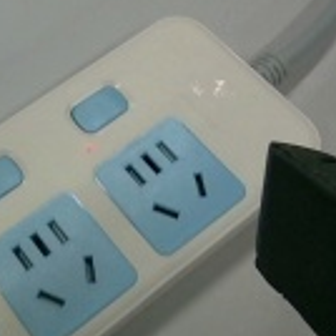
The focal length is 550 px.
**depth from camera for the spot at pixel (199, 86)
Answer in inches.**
Its depth is about 7.3in.

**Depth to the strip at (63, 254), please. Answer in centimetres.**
About 15.5cm.

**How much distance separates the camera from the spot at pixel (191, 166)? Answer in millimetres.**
About 173mm from the camera.

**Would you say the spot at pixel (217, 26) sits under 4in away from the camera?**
no

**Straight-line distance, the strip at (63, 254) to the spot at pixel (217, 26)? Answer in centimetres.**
Just about 12.6cm.

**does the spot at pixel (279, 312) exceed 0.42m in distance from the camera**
no

